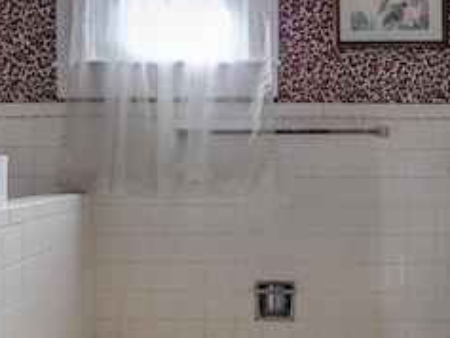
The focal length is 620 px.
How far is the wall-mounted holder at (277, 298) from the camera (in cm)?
255.9
